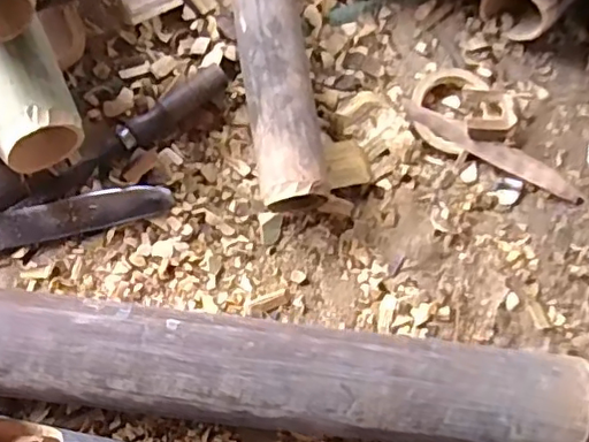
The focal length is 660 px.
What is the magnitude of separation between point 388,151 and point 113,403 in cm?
33.0

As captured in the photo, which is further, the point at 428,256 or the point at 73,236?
the point at 428,256

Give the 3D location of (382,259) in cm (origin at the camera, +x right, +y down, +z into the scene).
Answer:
(7.1, 3.5, 60.5)

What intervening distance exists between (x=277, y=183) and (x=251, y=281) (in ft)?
0.300

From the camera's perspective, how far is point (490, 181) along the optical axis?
645 millimetres

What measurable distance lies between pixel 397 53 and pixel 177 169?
0.770 ft

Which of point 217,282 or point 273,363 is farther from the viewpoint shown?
point 217,282

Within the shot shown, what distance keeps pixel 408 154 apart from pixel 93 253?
29.3 cm

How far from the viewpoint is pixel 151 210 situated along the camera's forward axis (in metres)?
0.569

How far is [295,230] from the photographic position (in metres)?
0.597

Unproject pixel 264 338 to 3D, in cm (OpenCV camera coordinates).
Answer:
(-2.4, 8.8, 49.3)

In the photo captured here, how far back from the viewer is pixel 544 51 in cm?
68.8

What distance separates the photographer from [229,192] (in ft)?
1.947

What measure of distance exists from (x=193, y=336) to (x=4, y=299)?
14.7 cm

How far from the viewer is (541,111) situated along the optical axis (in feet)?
2.203

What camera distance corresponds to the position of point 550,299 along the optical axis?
2.076ft

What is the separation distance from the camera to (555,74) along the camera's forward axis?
685 millimetres

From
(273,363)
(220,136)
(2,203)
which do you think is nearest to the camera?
(273,363)

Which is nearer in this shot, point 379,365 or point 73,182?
point 379,365

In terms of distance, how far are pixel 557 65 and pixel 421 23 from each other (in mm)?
128

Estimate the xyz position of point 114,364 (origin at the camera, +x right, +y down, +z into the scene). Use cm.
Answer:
(-13.0, 10.4, 45.9)

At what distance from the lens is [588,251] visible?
651mm

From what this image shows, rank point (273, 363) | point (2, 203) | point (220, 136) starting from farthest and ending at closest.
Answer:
point (220, 136), point (2, 203), point (273, 363)
